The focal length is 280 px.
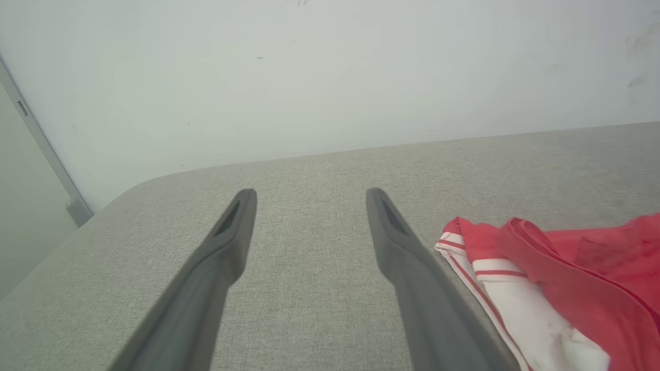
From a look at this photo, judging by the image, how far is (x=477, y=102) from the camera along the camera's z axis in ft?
2.138

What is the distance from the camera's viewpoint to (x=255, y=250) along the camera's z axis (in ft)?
0.963

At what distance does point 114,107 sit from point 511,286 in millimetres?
841

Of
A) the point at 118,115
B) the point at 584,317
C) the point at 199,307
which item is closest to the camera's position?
the point at 199,307

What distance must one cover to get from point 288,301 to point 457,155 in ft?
1.071

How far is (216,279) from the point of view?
0.241ft

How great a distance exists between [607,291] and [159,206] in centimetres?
48.9

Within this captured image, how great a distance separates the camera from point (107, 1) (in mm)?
534

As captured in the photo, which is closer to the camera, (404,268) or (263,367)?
(404,268)

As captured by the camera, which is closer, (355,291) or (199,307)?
(199,307)

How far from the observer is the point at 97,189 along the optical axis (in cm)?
78.3

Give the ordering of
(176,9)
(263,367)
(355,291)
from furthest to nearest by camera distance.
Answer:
(176,9)
(355,291)
(263,367)

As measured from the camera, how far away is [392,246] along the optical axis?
8.0cm

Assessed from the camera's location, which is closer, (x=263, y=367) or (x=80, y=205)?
(x=263, y=367)

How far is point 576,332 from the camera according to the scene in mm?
165

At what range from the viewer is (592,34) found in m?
0.573

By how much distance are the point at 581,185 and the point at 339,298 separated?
0.309m

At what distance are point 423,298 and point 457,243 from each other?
0.206m

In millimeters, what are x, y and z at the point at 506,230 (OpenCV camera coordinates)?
(126, 32, 200)

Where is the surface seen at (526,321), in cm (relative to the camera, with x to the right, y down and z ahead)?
(13.0, 9.0, 18.5)

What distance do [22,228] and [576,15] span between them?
134.5 cm

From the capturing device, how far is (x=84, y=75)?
610 millimetres

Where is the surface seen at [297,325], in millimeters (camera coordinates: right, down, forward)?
(-25, 110, 222)
